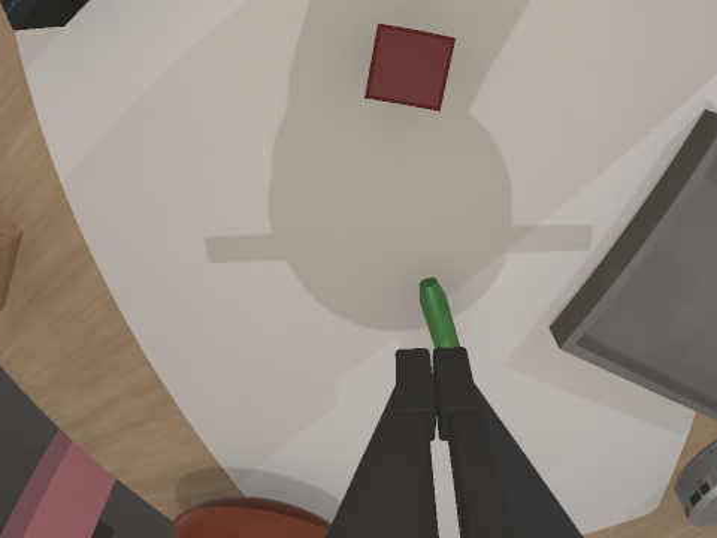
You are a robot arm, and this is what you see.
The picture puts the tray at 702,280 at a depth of 151 mm.
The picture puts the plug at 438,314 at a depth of 156 mm.
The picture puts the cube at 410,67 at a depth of 107 mm.
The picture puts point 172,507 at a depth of 258 mm.
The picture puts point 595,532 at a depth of 263 mm.
